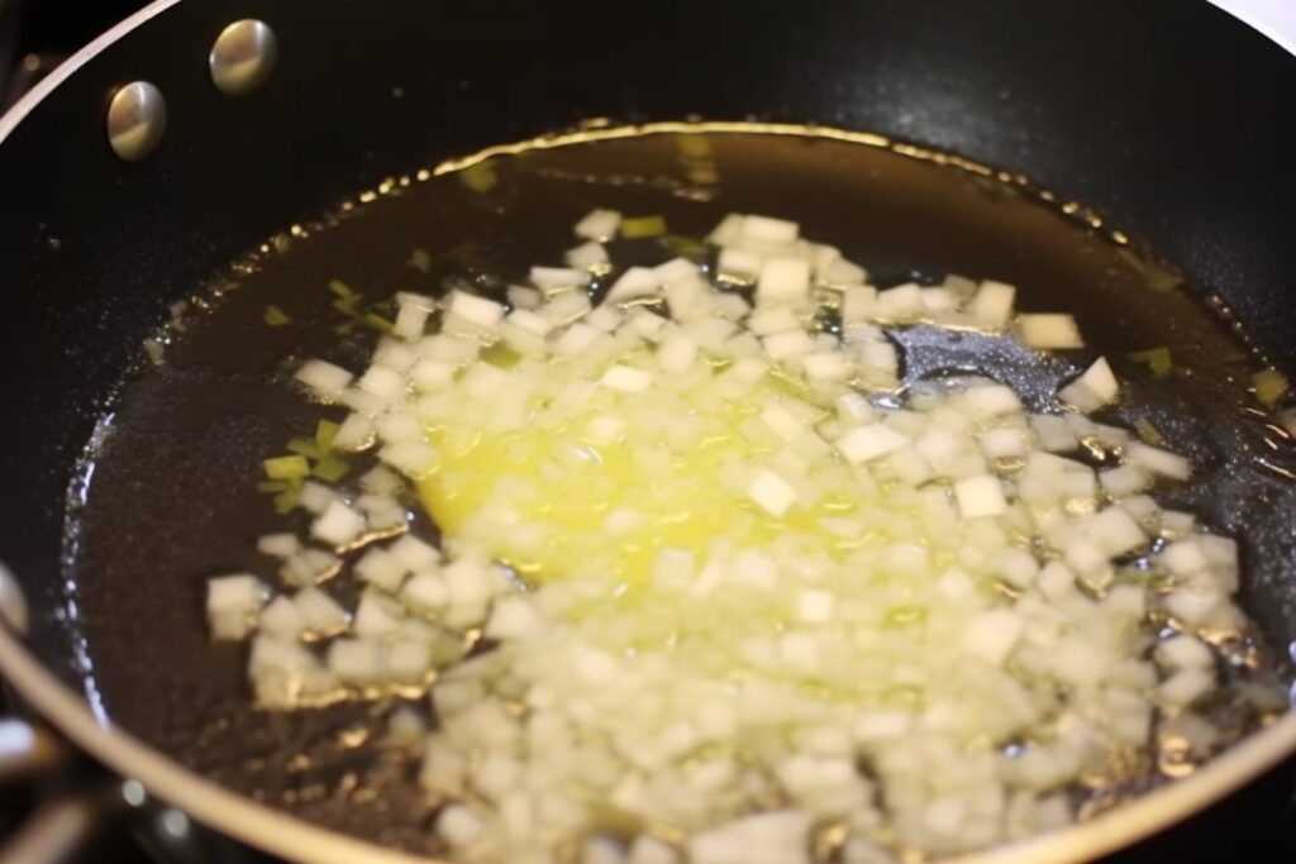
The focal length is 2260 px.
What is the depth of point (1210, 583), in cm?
39.6
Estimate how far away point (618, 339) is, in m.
0.439
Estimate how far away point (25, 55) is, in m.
0.456
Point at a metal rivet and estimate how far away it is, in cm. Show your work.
Pixel: (137, 120)
Endpoints: (128, 161), (143, 82)
Size in the image = √((143 - 128)² + (161 - 82)²) = 80 px
Actual size ≈ 1.5 cm
Depth = focal length × actual size / size in the image = 2260 × 1.5 / 80 = 42.4 cm
